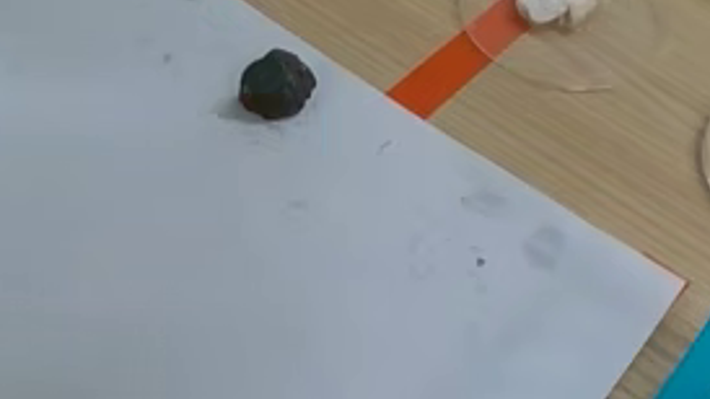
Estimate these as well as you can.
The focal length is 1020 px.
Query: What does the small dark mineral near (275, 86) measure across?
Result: approximately 2 centimeters
